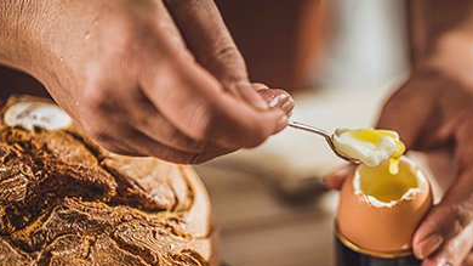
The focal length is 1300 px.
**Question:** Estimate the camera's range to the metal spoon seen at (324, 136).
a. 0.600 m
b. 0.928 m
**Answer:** a. 0.600 m

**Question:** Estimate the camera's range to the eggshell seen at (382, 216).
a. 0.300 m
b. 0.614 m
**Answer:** b. 0.614 m

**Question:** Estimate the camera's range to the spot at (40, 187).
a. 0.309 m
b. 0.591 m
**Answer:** b. 0.591 m

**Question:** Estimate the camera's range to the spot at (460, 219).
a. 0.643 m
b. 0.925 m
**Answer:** a. 0.643 m

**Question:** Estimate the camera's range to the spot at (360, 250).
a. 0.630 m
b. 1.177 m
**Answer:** a. 0.630 m

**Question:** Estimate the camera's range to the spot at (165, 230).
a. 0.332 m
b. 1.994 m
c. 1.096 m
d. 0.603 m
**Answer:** d. 0.603 m

